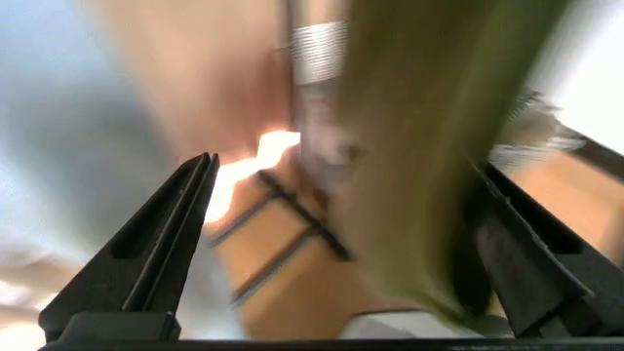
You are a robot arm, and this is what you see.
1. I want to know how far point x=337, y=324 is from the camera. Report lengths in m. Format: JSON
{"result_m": 0.768}
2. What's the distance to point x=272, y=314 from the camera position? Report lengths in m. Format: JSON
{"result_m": 0.787}
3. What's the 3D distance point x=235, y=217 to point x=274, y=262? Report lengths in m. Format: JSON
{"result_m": 0.168}
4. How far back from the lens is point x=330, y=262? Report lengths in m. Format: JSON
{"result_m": 0.850}
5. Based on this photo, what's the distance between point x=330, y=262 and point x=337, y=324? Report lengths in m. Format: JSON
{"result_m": 0.152}
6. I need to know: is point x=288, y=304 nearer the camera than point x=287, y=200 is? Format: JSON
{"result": true}
